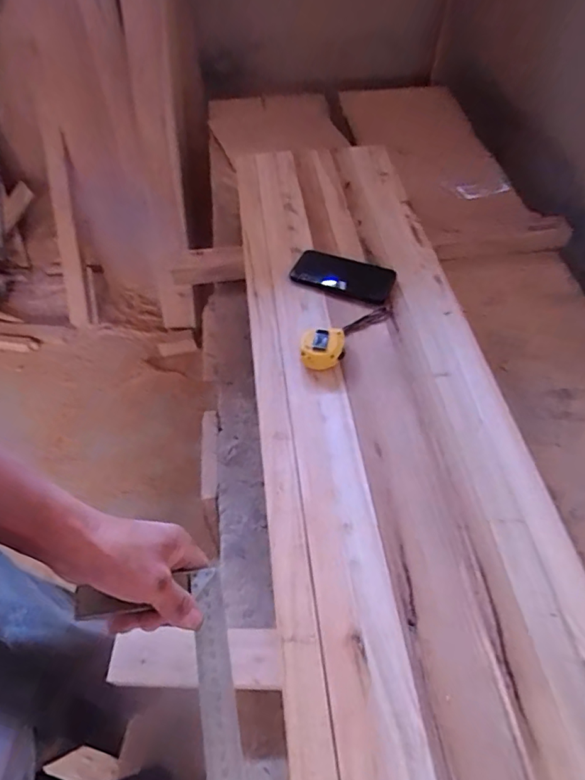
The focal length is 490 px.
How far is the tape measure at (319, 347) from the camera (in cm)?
66.2
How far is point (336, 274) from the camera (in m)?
0.79
